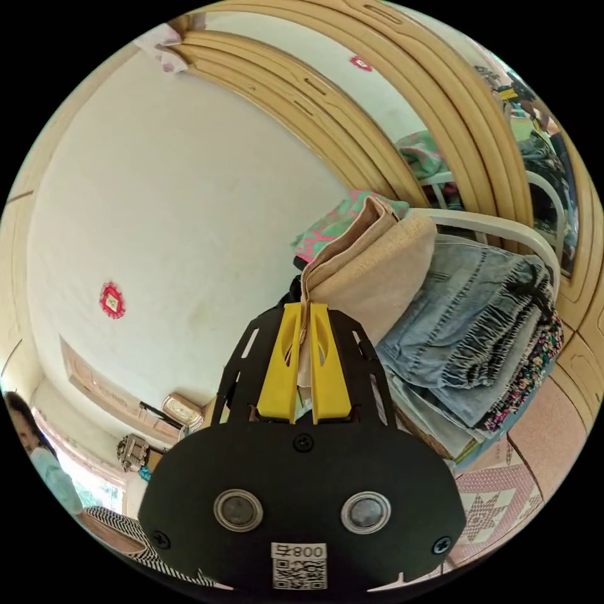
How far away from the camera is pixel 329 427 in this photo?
0.049 m

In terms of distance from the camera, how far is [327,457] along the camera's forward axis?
4.1 centimetres

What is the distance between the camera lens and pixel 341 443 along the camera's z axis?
1.75 inches

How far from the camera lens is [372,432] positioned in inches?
1.84

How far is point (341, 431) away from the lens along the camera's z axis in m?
0.048

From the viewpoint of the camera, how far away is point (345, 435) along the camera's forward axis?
0.153ft
